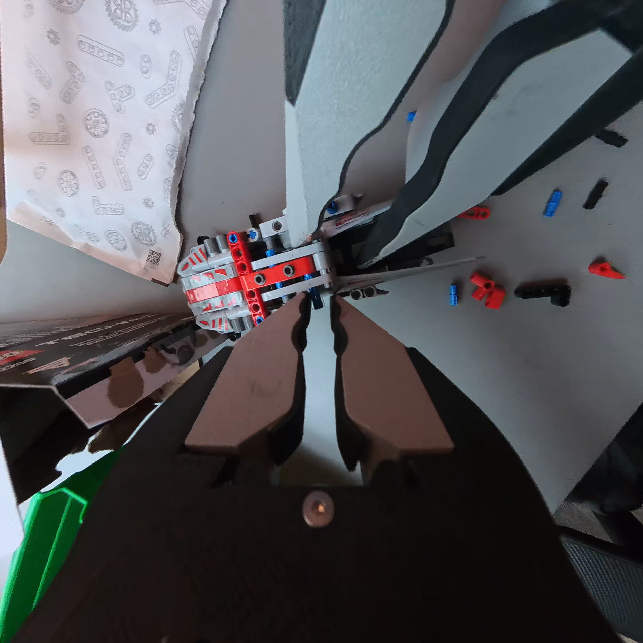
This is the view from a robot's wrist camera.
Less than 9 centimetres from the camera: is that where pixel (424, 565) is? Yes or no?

Yes.

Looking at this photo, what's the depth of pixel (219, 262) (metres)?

0.151 metres from the camera.

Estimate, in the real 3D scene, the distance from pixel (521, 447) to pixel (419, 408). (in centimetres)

It comes to 22.1 centimetres.

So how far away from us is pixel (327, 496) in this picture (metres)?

Maybe 0.052 metres.

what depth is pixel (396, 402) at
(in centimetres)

7.5 centimetres.

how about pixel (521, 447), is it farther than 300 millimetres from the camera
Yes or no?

No.

